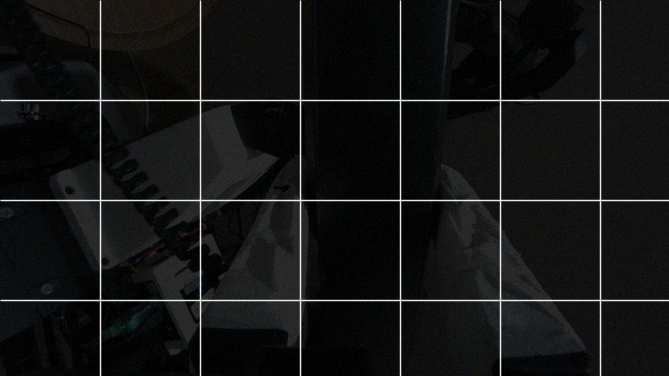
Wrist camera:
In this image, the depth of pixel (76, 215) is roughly 0.438m.
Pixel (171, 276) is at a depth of 0.505m.
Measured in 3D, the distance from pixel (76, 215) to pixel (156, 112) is 0.743m.
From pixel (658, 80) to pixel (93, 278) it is 1.098m.
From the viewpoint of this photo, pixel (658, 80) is 0.804m away.
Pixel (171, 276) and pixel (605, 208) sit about 0.960m from each other.
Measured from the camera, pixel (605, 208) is 0.905m away.
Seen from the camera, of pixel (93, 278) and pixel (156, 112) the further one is pixel (156, 112).
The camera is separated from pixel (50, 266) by 0.415m.
